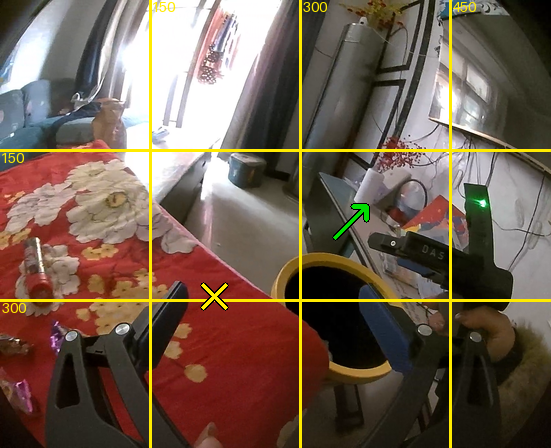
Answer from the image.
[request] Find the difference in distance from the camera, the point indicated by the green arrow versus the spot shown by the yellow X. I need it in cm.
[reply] 81.9 cm
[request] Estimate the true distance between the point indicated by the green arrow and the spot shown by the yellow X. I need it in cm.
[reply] 99.3 cm
